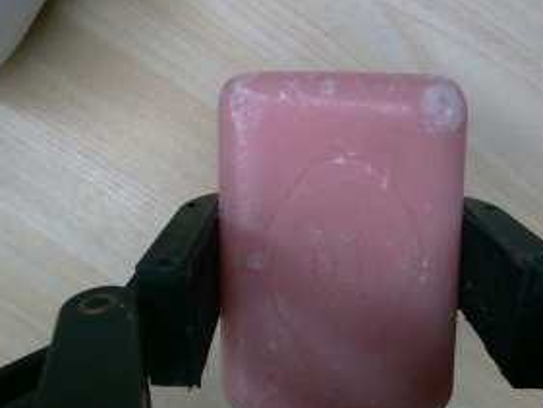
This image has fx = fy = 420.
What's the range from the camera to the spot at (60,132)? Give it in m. I'd estimate 0.175 meters.
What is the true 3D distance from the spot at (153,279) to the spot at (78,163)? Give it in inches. Looks like 4.9 inches.
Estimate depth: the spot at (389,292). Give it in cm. It's about 8.2 centimeters away.
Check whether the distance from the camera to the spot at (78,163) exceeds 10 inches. No.
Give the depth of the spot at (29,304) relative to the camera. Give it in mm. 183 millimeters from the camera.
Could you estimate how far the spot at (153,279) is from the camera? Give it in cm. Somewhere near 7.1 centimeters.
